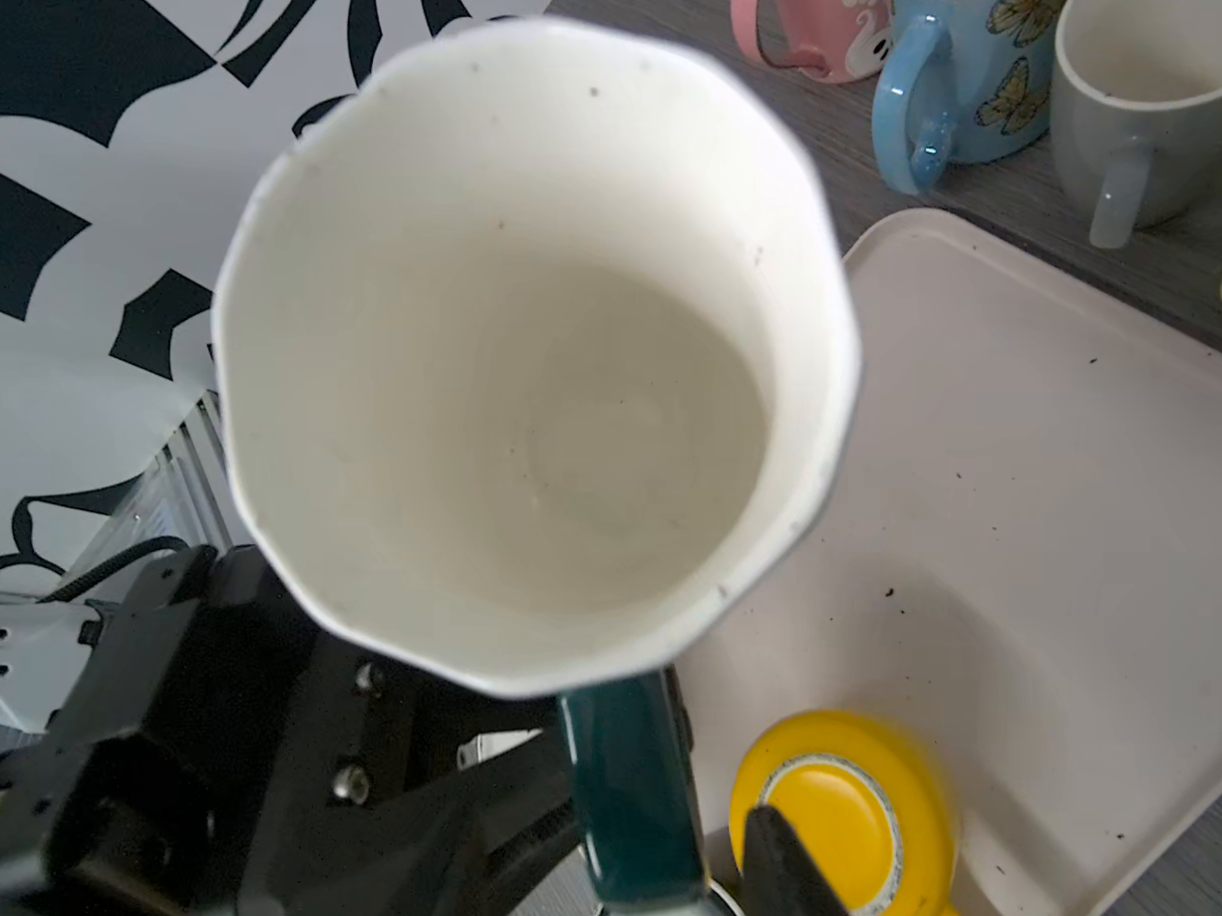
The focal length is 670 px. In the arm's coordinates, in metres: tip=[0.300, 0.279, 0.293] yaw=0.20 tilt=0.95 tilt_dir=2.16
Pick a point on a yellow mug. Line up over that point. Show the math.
Yellow mug: at (839, 769)
Spot straight below the gripper: (859, 786)
Gap right in the picture ≈ -0.006 m
Gap up in the picture ≈ 0.005 m
Picture right, in the arm's axes = (cos(yaw), sin(yaw)) = (cos(0.20), sin(0.20)) = (0.980, 0.199)
Picture up, in the arm's axes = (-sin(yaw), cos(yaw)) = (-0.199, 0.980)
Move = gap right * picture right + gap up * picture up = -0.006 * (0.980, 0.199) + 0.005 * (-0.199, 0.980) = (-0.007, 0.004) m
New position = tip + move = (0.300, 0.279) + (-0.007, 0.004) = (0.293, 0.283) m
Distance to move = sqrt((-0.007)^2 + 0.004^2) = 0.008 m
Lined up to begin with (within 0.02 m)? 0.008 < 0.02, so yes
